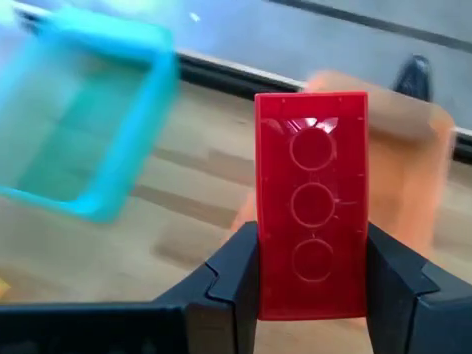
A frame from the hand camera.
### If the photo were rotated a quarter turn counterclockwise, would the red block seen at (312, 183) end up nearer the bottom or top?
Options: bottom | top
top

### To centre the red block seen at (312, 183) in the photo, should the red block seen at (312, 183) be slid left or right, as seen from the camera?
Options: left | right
left

